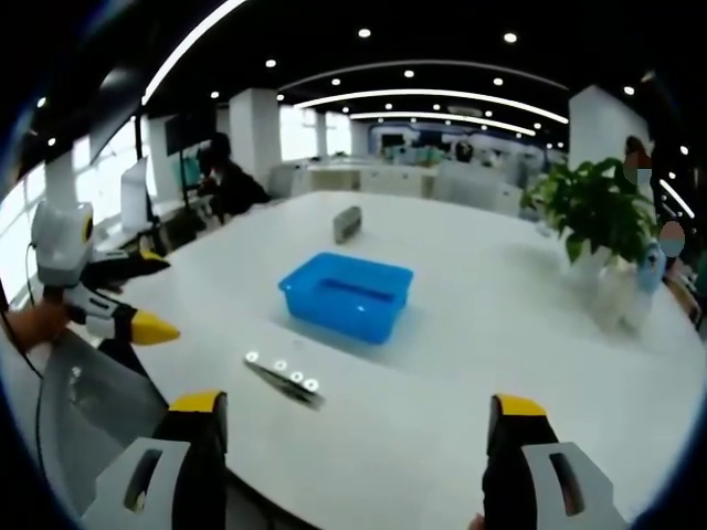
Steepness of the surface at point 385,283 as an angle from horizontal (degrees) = 81
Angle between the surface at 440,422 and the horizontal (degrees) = 0
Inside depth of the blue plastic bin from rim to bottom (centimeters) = 5.1
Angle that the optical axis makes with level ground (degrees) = 28
